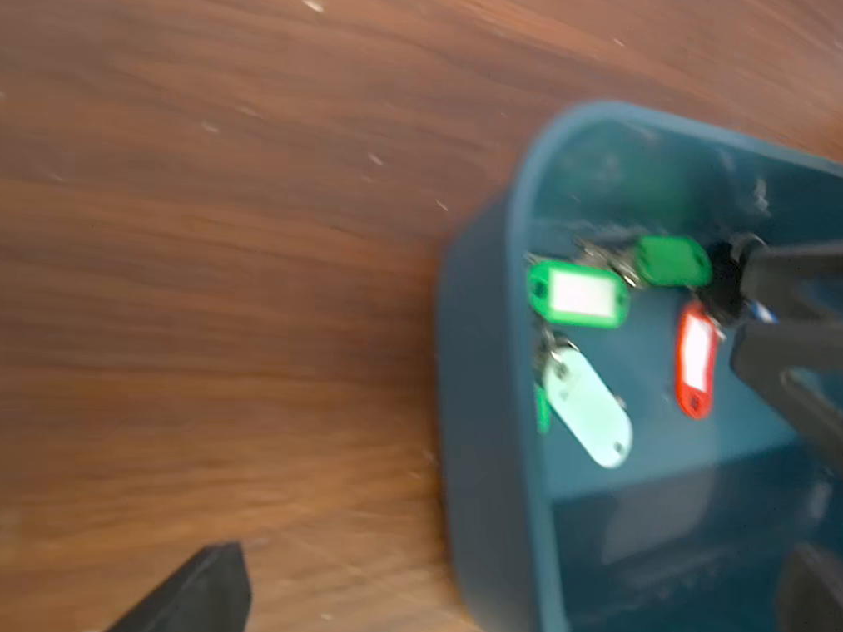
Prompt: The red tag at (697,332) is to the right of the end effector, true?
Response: yes

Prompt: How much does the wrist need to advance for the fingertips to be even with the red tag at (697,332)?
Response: 14.7 centimeters or so.

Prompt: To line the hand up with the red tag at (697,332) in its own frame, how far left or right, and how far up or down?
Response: Go 8.9 centimeters right and 6.3 centimeters down.

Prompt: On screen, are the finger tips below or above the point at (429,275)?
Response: In the camera image, the finger tips are below the point at (429,275).

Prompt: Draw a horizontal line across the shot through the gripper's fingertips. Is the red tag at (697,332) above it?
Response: Yes.

